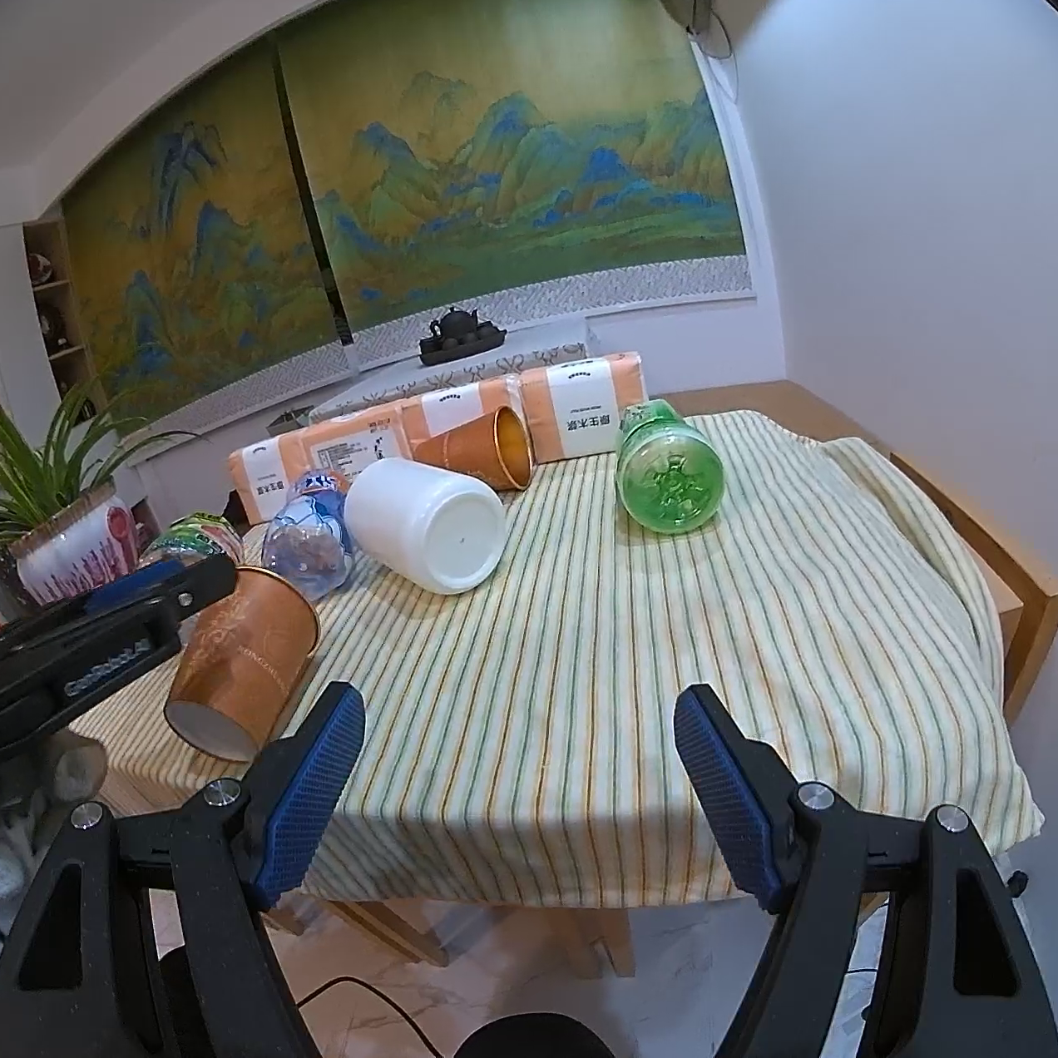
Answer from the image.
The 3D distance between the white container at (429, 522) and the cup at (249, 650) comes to 12 centimetres.
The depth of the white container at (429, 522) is 28 centimetres.
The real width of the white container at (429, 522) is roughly 7 centimetres.
